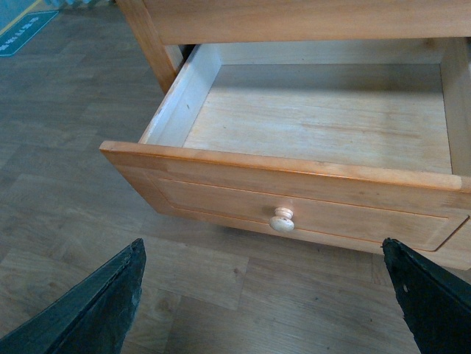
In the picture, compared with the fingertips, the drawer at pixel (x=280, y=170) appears higher.
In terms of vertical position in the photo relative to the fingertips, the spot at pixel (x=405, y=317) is further down.
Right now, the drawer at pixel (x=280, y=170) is 0.139 meters from the gripper tips.
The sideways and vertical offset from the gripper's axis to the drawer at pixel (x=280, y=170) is 0.027 meters right and 0.041 meters down.
